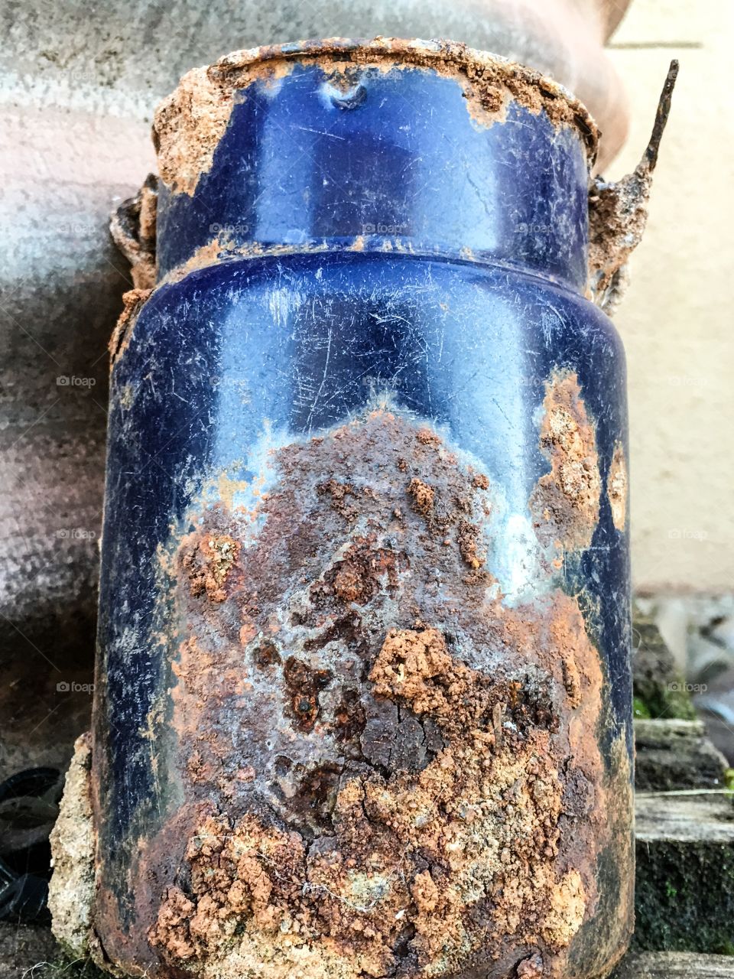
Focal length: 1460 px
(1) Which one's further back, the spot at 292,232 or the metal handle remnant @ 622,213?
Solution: The metal handle remnant @ 622,213.
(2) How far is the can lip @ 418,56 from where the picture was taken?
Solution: 34.2 centimetres.
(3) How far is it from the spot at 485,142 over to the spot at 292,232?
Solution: 5.1 centimetres.
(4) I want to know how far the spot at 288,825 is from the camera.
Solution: 30.7 centimetres.
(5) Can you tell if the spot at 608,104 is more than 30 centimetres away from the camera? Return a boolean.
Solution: True
